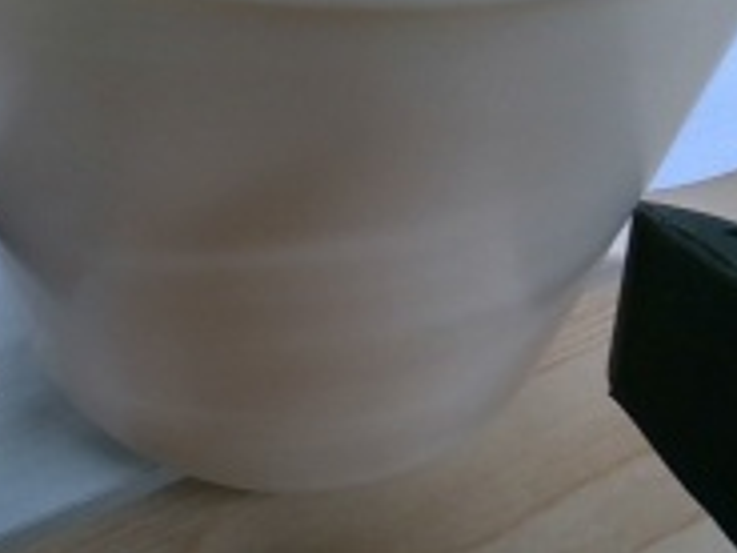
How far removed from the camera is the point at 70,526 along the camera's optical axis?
13.2cm

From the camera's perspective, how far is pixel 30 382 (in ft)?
0.424

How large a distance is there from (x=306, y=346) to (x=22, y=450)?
0.069 meters

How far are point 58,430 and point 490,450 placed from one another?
7.0cm

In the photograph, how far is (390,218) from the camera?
0.060 m

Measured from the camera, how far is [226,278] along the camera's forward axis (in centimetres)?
6.6

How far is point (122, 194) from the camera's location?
59 millimetres

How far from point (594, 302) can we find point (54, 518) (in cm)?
10.1

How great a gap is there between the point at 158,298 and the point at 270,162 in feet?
0.073

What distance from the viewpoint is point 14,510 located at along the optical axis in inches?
4.70

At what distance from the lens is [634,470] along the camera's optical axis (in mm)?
153

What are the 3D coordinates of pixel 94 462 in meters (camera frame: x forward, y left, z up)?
(0.125, 0.040, -0.027)

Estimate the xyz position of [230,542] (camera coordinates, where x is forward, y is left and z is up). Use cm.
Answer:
(13.6, 2.2, -4.1)

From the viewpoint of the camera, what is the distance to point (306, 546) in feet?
0.452

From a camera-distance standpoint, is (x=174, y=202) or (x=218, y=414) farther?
(x=218, y=414)
